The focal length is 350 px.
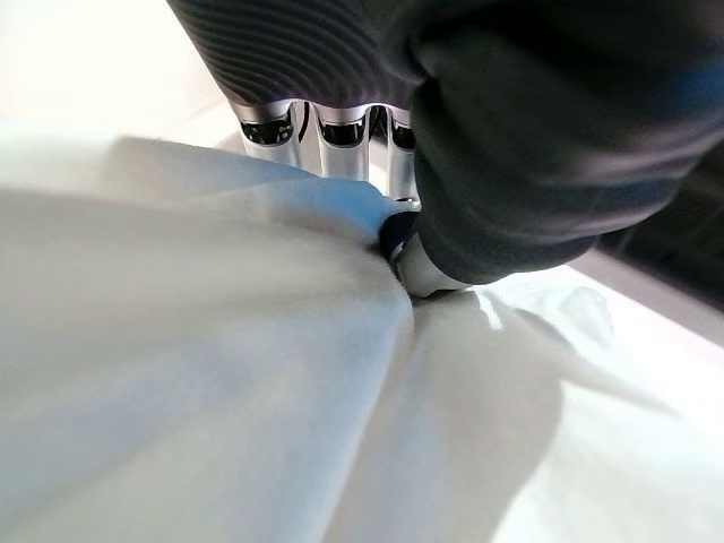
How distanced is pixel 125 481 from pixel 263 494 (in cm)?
4.0

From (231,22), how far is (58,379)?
0.115 metres

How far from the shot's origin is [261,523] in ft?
0.355

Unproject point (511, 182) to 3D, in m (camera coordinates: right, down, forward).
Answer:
(0.026, -0.020, 0.065)

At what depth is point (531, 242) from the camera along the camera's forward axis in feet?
0.260

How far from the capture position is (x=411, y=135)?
128 millimetres

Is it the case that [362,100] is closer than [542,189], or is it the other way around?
[542,189]

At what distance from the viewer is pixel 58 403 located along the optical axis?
105mm

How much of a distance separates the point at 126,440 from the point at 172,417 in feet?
0.043

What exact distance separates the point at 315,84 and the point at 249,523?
0.431 feet

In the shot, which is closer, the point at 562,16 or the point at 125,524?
the point at 562,16

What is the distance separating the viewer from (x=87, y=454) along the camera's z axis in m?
0.102

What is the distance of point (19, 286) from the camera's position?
0.119 meters

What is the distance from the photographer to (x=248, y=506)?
4.27 inches

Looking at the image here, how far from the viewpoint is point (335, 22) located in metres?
0.080

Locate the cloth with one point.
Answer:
(227, 339)

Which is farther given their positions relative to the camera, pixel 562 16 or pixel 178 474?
pixel 178 474

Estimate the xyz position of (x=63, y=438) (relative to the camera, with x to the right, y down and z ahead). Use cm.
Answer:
(-8.9, 4.3, 10.2)
